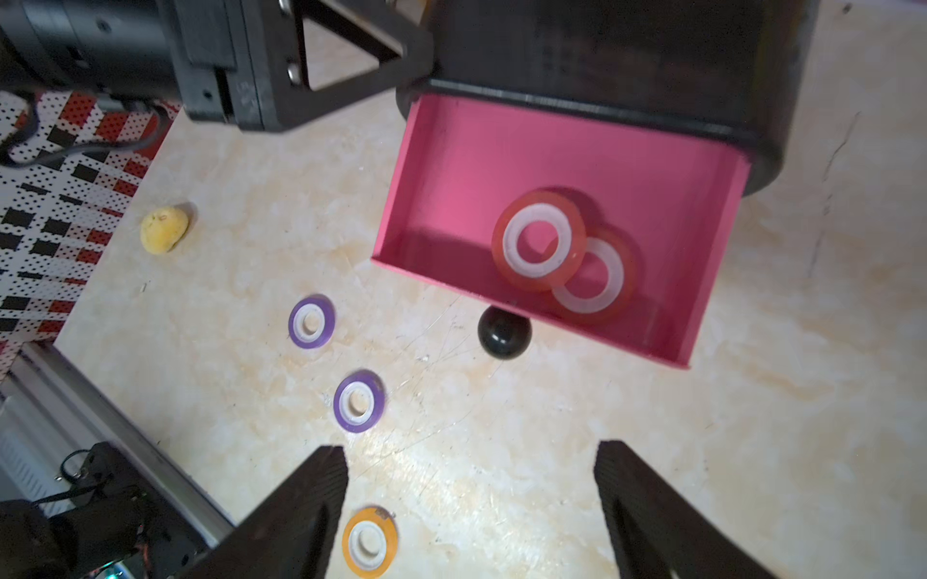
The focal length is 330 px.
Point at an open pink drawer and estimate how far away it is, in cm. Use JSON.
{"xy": [452, 166], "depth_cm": 21.1}
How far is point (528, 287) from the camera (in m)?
0.194
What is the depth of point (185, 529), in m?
0.361
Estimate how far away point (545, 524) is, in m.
0.288
